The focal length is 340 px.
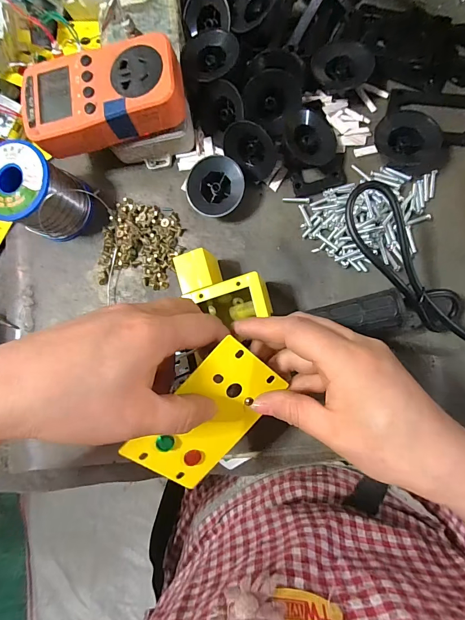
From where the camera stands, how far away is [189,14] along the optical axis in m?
0.30

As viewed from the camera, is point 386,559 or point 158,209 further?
point 158,209

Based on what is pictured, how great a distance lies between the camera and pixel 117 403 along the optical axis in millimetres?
154

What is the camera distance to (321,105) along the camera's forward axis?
284mm

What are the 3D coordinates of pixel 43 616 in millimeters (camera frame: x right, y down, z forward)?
(-596, 964, 1055)

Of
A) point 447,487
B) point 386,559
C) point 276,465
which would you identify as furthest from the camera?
point 276,465

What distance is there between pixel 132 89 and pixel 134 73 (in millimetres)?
13

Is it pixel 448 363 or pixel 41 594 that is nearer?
pixel 448 363

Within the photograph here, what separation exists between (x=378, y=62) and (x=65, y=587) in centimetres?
150.5

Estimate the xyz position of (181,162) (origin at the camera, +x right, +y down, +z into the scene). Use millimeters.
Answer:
(-46, -136, 308)

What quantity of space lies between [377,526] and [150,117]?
1.141 feet

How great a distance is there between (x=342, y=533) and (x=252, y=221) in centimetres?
24.9

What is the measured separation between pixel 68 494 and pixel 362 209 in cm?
124.0

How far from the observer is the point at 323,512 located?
24.5 cm

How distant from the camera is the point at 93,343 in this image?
15.4 centimetres

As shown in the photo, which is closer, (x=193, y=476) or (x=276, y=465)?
(x=193, y=476)

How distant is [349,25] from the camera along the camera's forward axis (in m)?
0.29

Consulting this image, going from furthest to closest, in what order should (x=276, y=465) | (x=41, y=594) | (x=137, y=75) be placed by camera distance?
(x=41, y=594) > (x=276, y=465) > (x=137, y=75)

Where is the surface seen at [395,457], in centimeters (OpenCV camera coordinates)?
(7.9, 7.1, 16.2)

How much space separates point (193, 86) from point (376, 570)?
373 mm

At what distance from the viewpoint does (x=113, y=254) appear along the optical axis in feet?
1.01

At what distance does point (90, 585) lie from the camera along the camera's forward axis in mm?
1071

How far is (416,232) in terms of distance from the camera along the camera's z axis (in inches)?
10.73
